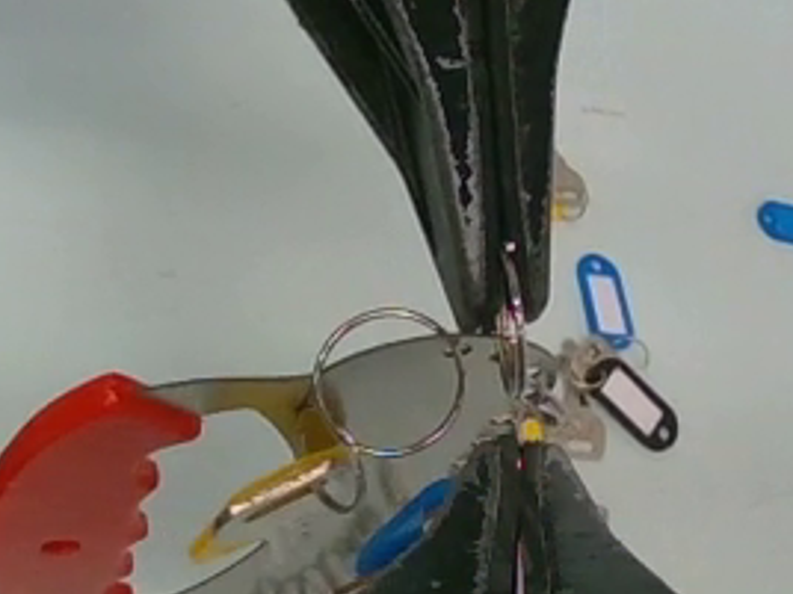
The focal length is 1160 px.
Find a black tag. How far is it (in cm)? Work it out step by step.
Pixel: (616, 385)
Edge pixels: (595, 365), (672, 443)
Size in pixels = √((672 − 595)² + (443 − 365)²) = 110 px
Actual size ≈ 4.8 cm
Distance from the camera = focal length × actual size ÷ size in pixels = 1160 × 4.8 ÷ 110 = 50.6 cm
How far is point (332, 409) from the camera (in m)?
0.183
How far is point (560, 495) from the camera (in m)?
0.122
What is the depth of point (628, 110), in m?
0.580
